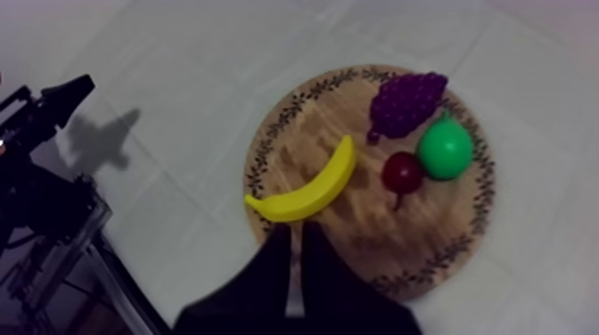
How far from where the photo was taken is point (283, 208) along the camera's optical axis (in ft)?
1.25

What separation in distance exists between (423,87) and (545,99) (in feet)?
0.66

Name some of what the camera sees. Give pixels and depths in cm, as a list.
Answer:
- banana [307, 187]: 38.4 cm

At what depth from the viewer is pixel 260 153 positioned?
44.3 cm

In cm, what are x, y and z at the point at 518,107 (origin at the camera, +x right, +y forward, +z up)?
(28.7, 40.9, 8.4)

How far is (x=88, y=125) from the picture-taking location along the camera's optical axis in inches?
21.66

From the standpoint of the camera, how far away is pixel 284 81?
494 mm

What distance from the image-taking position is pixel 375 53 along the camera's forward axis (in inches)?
18.98

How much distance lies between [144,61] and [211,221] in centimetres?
35.8

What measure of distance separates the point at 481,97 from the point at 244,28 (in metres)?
0.40

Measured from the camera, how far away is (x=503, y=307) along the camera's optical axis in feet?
1.06

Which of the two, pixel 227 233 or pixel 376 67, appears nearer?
pixel 227 233

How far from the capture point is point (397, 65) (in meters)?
0.47

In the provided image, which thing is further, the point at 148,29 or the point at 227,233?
the point at 148,29

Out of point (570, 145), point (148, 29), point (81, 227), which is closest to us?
point (570, 145)

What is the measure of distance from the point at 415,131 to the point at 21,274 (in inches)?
26.71

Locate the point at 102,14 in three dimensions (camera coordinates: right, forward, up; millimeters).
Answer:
(-519, 692, 385)

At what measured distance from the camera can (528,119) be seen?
15.71 inches
